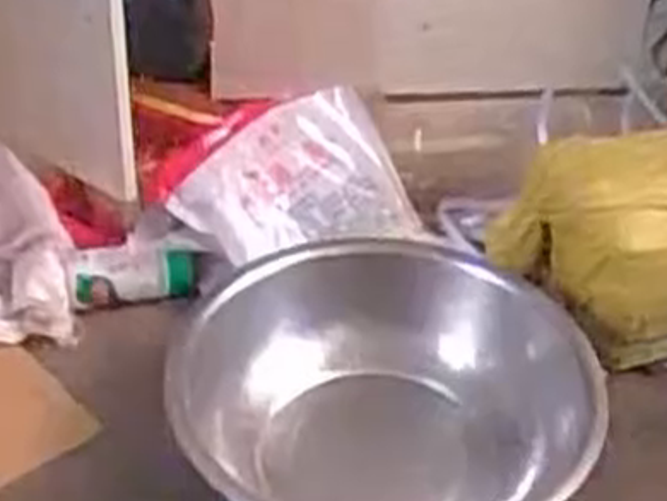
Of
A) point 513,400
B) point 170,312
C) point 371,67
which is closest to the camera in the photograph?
point 513,400

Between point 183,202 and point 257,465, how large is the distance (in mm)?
273

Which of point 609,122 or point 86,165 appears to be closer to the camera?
point 86,165

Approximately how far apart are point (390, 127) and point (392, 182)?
0.124m

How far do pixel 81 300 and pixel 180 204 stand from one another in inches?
5.71

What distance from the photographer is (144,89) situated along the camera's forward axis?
1374 millimetres

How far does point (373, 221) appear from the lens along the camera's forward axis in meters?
1.338

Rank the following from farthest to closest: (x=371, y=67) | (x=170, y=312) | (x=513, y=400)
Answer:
(x=371, y=67) > (x=170, y=312) > (x=513, y=400)

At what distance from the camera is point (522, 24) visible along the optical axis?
141.6cm

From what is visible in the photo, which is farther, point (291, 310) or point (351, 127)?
point (351, 127)

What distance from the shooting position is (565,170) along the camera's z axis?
1.282m

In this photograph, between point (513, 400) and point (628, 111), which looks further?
point (628, 111)

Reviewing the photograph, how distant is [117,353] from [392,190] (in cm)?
33.0

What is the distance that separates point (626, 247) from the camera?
4.055ft

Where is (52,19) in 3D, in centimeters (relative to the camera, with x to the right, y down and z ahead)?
(-26.2, -21.5, 123.1)

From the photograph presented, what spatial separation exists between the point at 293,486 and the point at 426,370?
166 millimetres

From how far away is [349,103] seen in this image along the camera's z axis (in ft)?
4.528

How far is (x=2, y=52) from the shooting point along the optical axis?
1.294 meters

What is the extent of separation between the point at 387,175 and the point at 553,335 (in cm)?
27.9

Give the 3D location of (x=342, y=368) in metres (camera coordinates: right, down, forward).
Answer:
(0.009, 0.111, 1.231)

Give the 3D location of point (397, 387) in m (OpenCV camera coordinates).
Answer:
(0.060, 0.127, 1.223)

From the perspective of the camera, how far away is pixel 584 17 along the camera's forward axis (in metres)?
1.424

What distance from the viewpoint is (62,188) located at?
135.0 centimetres
